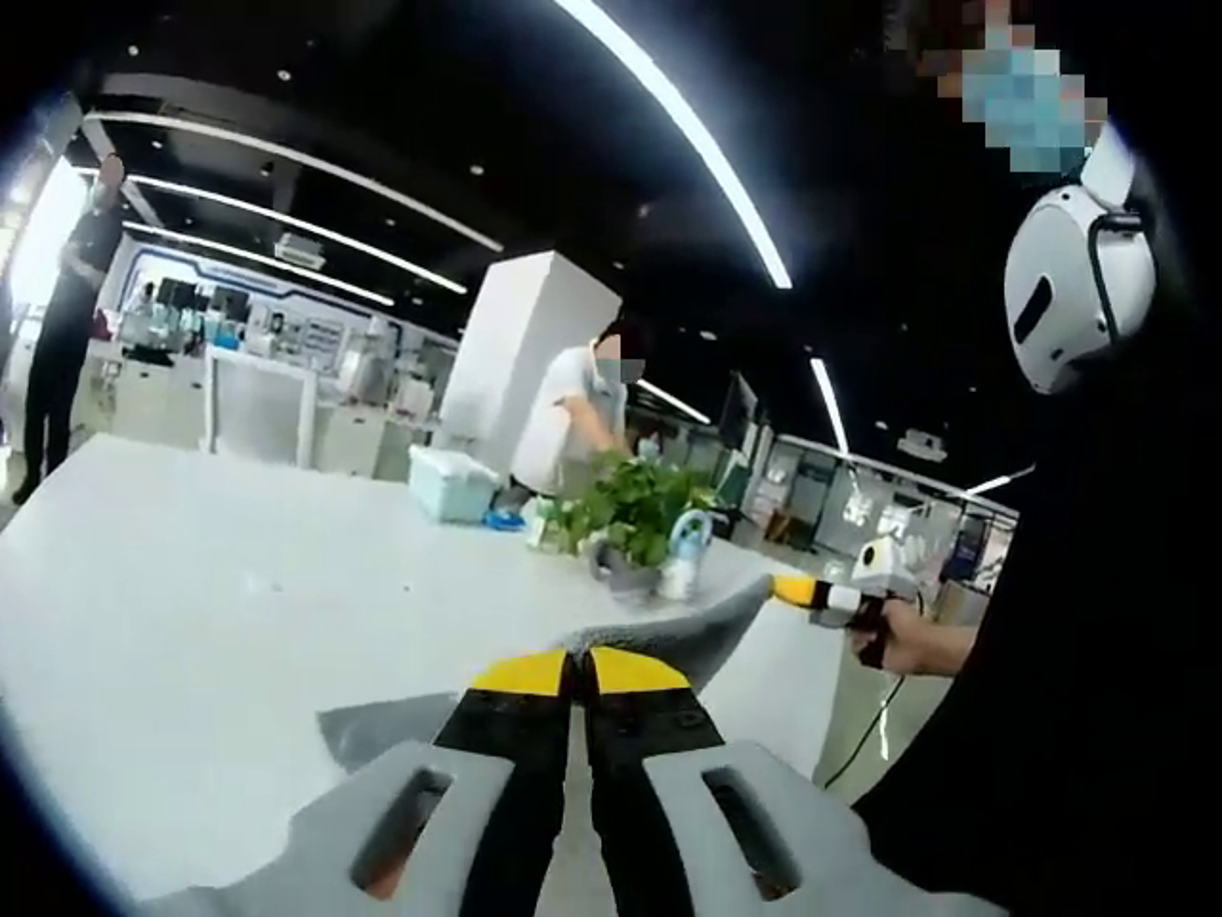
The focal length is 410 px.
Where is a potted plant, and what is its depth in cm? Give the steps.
Pixel: (621, 520)
Edges: (592, 565), (661, 464)
Apparent size = √((661 - 592)² + (565 - 464)²) = 122 px
Actual size ≈ 28.0 cm
Distance from the camera = focal length × actual size / apparent size = 410 × 28.0 / 122 = 94.1 cm
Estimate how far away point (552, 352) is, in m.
3.621
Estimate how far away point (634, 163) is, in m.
2.040
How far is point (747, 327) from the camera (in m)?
3.737
